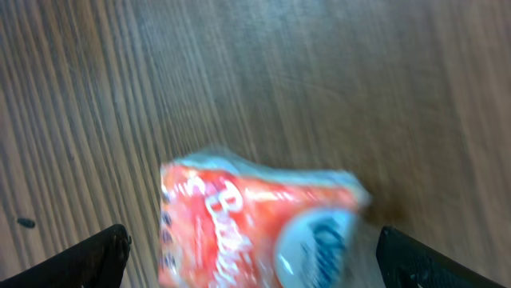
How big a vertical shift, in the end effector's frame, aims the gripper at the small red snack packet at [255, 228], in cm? up: 1.2
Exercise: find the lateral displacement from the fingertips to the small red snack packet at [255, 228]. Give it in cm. right: 0.1
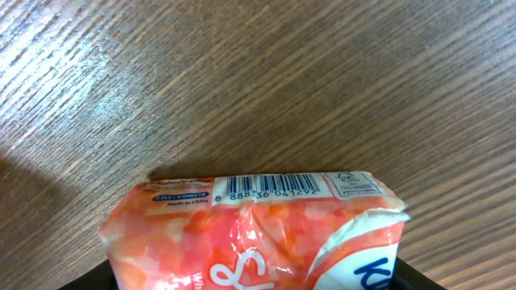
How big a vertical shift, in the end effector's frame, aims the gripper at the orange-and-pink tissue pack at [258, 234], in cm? up: 2.6
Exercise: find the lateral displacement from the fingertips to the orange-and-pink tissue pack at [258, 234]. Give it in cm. right: 0.1
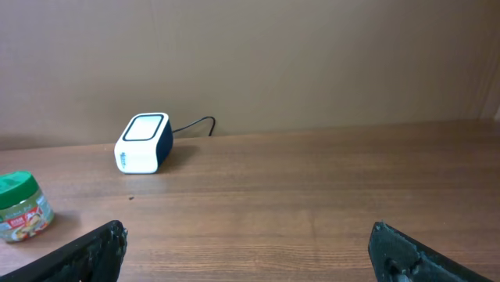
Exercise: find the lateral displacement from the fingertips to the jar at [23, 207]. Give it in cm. left: 31.5
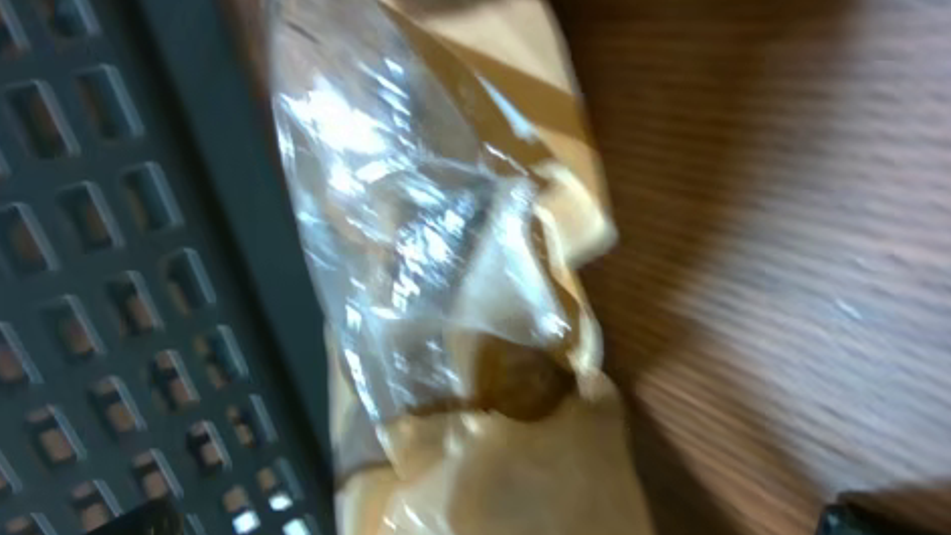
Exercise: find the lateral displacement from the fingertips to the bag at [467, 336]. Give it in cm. left: 0.6
